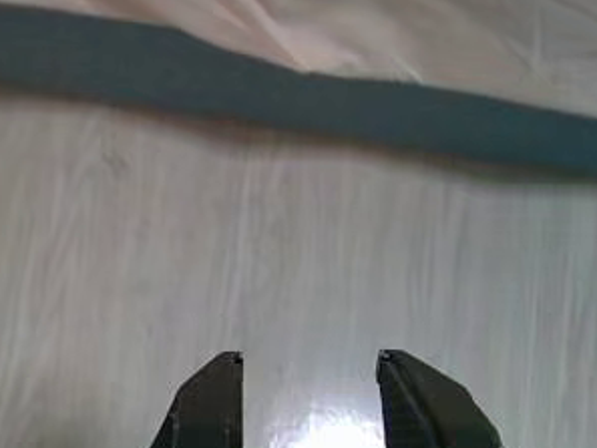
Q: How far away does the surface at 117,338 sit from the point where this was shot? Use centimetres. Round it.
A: Approximately 71 cm.
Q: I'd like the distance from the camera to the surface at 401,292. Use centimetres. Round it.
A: Approximately 74 cm.
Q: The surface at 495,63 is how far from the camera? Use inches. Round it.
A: Approximately 22 in.
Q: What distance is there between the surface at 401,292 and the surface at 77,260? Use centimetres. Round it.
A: Approximately 29 cm.
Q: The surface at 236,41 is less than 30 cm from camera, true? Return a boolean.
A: False
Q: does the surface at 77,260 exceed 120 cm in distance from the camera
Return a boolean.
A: False
